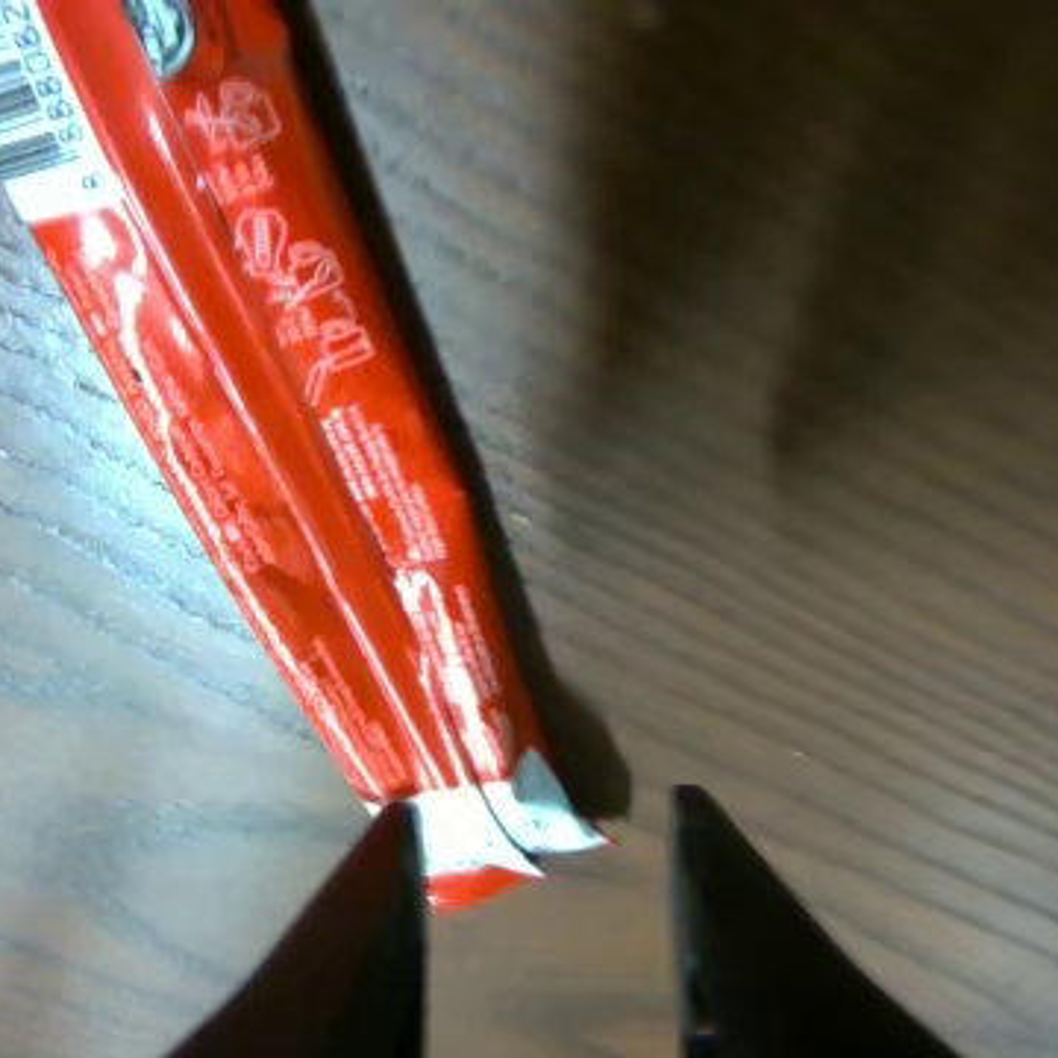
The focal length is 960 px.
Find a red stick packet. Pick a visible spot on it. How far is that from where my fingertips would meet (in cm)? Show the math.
Where the fingertips would meet: at (521, 874), depth ≈ 9.5 cm
Red stick packet: at (157, 151), depth ≈ 8.5 cm
Ahead = object depth − fingertip depth = 8.5 − 9.5 = -1.0 cm
Right of the fingertips ≈ -3.3 cm
Down from the fingertips ≈ -6.8 cm
Distance = √(ahead² + right² + down²) = √((-1.0)² + (-3.3)² + (-6.8)²) = 7.6 cm
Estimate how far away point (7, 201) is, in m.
0.098
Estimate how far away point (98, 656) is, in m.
0.134
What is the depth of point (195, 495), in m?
0.105
